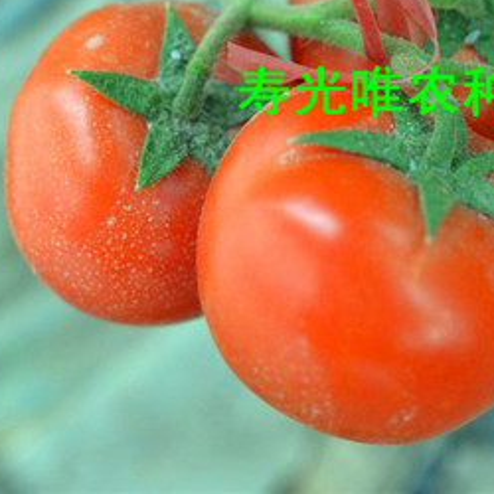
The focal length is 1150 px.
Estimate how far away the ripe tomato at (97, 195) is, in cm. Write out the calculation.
Opposite edges: (109, 3), (109, 321)
True size ≈ 7.6 cm
Size in the image = 321 − 3 = 318 px
Distance from the camera = focal length × true size ÷ size in the image = 1150 × 7.6 ÷ 318 = 27.5 cm
